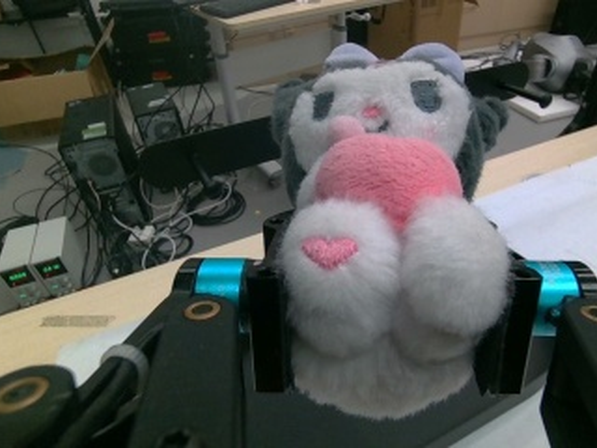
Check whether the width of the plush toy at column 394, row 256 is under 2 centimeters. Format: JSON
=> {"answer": false}
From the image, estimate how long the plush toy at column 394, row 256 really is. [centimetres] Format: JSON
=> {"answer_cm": 7.6}
